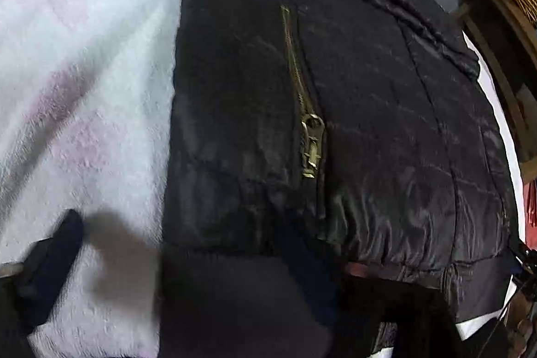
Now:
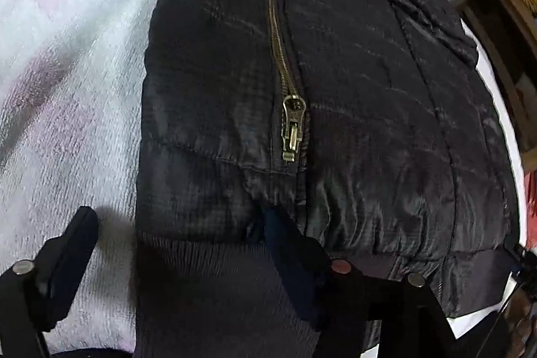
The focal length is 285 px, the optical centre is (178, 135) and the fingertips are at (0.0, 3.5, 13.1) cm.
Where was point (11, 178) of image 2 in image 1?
[34, 192]
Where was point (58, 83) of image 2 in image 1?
[80, 97]
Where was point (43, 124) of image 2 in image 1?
[66, 139]
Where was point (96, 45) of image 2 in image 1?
[117, 61]
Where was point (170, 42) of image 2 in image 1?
[195, 61]
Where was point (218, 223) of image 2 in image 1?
[242, 236]
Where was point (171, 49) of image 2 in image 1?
[196, 67]
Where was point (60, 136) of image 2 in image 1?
[84, 152]
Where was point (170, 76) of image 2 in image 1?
[198, 95]
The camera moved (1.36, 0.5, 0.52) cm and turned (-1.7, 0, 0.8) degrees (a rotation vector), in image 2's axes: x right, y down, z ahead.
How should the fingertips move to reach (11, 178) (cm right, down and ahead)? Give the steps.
In image 1: (34, 192)
Lens distortion: too large to triangulate
Estimated depth ≈ 13.8 cm
Right of the camera ≈ -9.4 cm
Down from the camera ≈ 2.4 cm
Offset = (right, down, depth) − fingertips = (-9.4, 2.4, 13.8) − (0.0, 3.5, 13.1) = (-9.4, -1.1, 0.7) cm
Between the fingers? no
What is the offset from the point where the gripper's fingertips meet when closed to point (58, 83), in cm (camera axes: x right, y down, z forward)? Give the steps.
In image 1: (80, 97)
Lens distortion: too large to triangulate
Estimated depth ≈ 16.6 cm
Right of the camera ≈ -7.6 cm
Down from the camera ≈ -3.3 cm
Offset = (right, down, depth) − fingertips = (-7.6, -3.3, 16.6) − (0.0, 3.5, 13.1) = (-7.6, -6.8, 3.5) cm
Between the fingers? no
